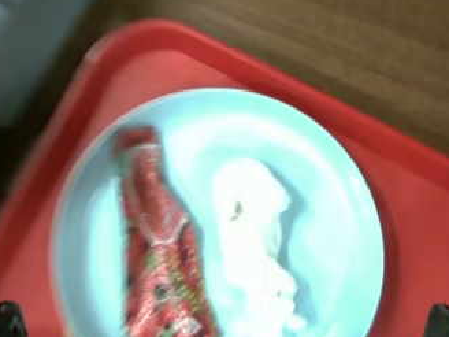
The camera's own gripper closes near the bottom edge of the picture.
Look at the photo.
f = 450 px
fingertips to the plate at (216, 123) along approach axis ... 17.4 cm
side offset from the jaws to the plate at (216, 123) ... 0.5 cm to the left
